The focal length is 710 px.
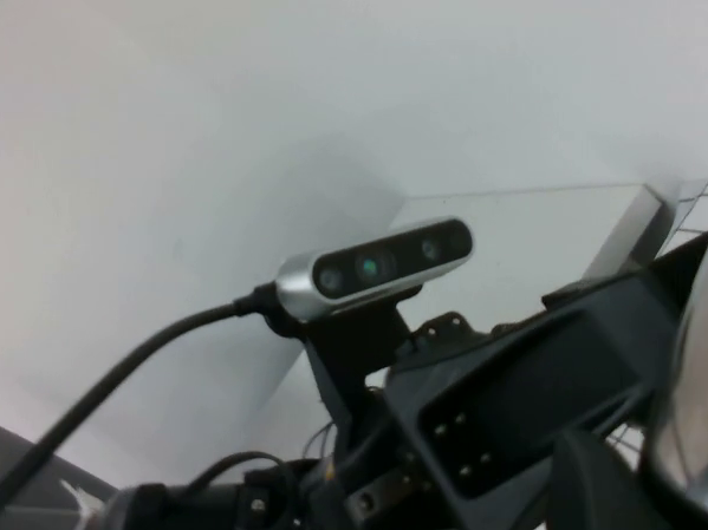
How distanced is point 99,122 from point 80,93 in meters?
0.046

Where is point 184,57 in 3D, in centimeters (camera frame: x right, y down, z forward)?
(-24.6, -30.2, 105.6)

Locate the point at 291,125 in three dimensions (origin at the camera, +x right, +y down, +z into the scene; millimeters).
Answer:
(-99, -221, 1145)

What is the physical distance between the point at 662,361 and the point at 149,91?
39.38 inches

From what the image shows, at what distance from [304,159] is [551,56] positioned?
1.703ft

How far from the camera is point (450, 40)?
78.3cm

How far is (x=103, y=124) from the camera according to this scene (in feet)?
3.481

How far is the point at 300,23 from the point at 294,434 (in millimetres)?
597

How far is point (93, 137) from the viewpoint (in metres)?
1.062

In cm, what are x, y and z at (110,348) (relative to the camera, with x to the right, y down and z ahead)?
(-39.9, 13.8, 117.2)

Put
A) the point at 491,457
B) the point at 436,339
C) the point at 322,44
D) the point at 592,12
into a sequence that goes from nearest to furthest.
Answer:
the point at 491,457 < the point at 436,339 < the point at 592,12 < the point at 322,44

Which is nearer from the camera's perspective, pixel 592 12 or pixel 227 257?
pixel 592 12

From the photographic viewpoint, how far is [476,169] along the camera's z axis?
38.04 inches

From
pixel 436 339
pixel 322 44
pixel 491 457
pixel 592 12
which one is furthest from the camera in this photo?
pixel 322 44

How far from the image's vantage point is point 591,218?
0.819m

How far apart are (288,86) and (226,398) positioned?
1.774 ft

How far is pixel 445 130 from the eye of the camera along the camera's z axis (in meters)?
0.939

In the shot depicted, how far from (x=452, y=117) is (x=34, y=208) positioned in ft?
2.036

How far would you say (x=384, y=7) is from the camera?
0.800 metres

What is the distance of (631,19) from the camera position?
2.032ft

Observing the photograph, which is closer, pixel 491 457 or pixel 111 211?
pixel 491 457

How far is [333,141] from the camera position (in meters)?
1.139
